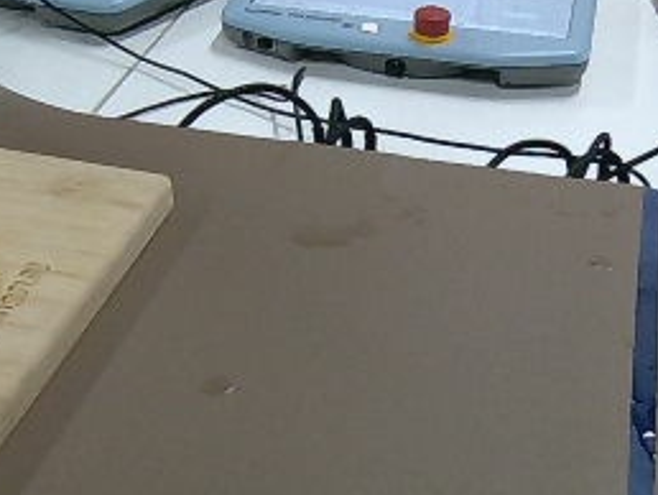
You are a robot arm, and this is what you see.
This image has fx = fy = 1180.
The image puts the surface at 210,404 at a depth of 46.7 centimetres.
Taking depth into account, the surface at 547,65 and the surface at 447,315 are 44.2 centimetres apart.
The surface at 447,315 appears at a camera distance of 51.6 centimetres.
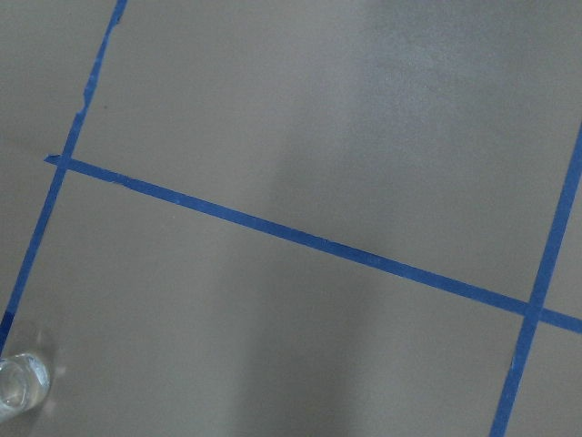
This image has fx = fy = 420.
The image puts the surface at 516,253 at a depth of 31.5 centimetres.
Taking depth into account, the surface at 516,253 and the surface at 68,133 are 38.4 centimetres apart.
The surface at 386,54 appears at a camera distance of 34.1 centimetres.
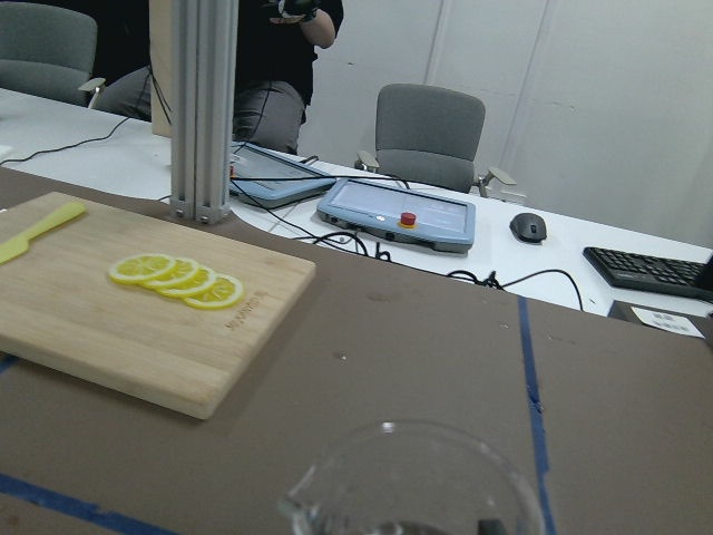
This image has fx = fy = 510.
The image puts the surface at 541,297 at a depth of 84.3 centimetres.
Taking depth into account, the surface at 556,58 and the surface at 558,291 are 170.0 centimetres apart.
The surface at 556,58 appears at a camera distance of 219.8 centimetres.
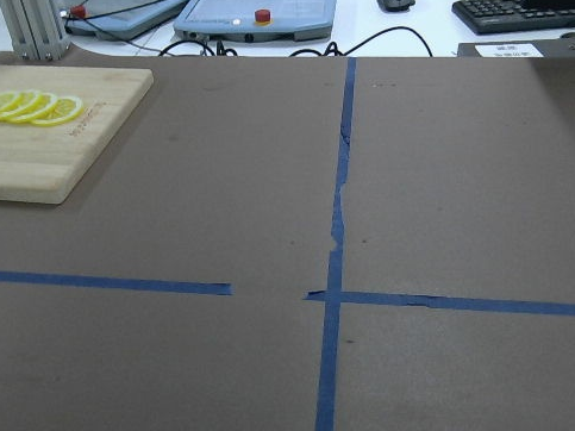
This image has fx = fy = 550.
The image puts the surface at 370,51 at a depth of 94.5 centimetres.
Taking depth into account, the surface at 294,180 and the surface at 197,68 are 27.1 centimetres apart.
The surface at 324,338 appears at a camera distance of 35.1 centimetres.
